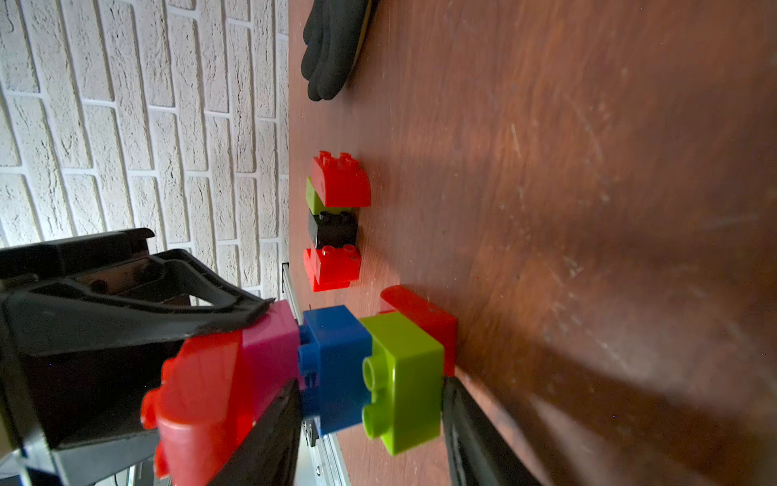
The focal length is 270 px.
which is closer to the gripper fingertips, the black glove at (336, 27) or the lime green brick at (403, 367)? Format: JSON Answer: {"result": "lime green brick"}
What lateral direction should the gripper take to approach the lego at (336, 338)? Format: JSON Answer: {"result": "left"}
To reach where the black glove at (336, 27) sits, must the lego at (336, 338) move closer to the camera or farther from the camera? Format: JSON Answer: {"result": "farther"}
